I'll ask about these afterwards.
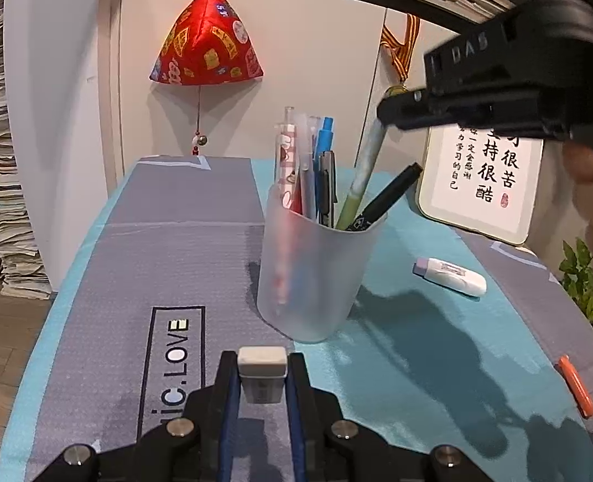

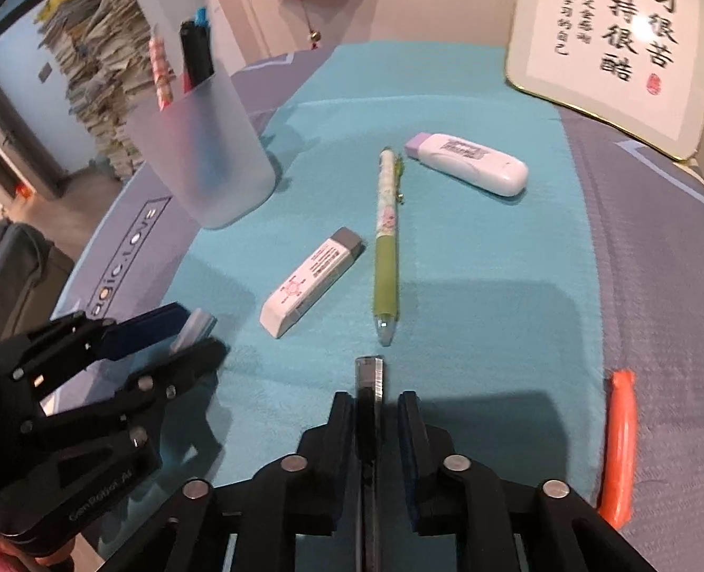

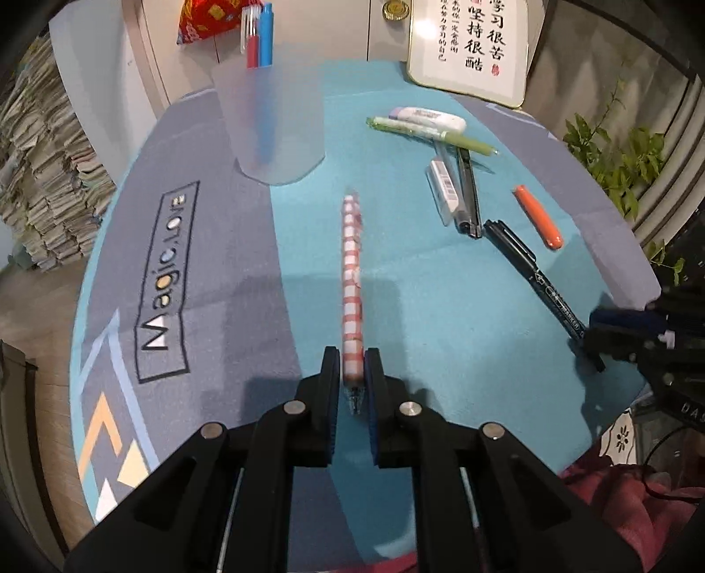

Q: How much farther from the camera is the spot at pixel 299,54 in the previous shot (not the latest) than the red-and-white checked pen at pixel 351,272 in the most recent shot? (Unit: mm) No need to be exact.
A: 233 mm
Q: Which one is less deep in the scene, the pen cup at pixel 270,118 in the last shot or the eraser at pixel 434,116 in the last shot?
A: The pen cup
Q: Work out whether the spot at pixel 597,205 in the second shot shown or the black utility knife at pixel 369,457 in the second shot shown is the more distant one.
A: The spot at pixel 597,205 in the second shot shown
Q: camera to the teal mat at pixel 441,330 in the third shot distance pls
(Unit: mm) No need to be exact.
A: 138 mm
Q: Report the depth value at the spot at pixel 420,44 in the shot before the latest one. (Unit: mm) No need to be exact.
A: 320 mm
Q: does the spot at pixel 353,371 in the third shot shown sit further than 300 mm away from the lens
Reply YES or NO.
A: NO
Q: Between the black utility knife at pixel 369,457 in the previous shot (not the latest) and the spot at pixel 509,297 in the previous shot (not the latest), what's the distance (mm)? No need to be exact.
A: 95 mm
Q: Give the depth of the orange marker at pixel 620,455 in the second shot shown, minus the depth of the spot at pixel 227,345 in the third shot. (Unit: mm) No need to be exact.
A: -49 mm
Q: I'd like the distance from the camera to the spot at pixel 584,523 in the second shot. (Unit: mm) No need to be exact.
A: 43 mm
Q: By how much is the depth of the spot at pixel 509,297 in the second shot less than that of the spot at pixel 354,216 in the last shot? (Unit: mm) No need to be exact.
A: 26 mm
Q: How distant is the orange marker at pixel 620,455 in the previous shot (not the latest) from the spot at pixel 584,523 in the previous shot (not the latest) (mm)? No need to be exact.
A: 67 mm
